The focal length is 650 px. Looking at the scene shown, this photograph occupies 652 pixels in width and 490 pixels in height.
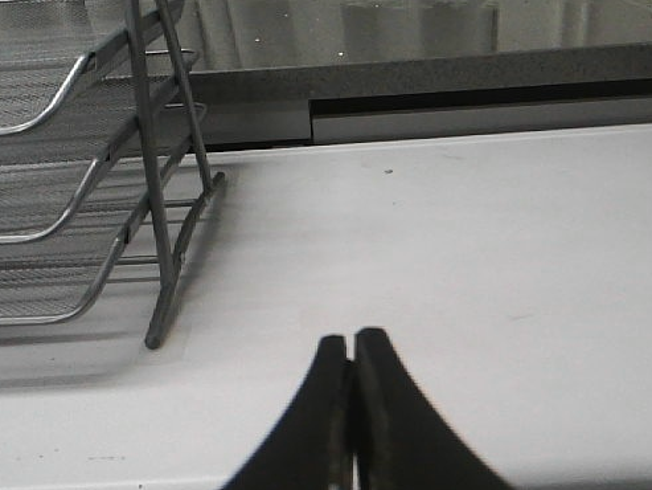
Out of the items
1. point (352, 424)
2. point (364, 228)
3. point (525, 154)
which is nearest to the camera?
point (352, 424)

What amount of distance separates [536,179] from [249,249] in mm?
295

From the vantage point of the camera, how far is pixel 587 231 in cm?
54.6

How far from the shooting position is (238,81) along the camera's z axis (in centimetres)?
73.5

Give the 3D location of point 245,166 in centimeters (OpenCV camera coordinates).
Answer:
(-9.0, -8.8, 72.6)

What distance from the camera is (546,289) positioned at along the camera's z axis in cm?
47.5

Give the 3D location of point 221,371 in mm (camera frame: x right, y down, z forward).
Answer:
(-66, 80, 425)

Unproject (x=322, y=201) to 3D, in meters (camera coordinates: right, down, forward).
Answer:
(-0.004, -0.042, 0.633)

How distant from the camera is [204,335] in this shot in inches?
18.10

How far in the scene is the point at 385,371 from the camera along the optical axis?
3.81 inches

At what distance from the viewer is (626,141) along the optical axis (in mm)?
714

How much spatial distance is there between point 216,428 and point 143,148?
0.200 meters

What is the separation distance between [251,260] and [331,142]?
0.891 ft

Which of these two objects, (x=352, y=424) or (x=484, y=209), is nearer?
(x=352, y=424)

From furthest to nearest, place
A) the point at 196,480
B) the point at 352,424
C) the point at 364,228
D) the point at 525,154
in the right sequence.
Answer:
the point at 525,154 > the point at 364,228 > the point at 196,480 > the point at 352,424

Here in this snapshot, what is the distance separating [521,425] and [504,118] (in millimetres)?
473

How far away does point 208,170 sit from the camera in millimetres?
635

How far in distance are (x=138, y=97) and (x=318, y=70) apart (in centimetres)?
31.5

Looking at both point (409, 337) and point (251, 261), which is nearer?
point (409, 337)

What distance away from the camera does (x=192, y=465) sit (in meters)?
0.360

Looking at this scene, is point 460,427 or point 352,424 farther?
point 460,427

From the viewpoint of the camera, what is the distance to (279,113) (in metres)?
0.753

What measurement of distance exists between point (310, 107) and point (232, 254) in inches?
10.43
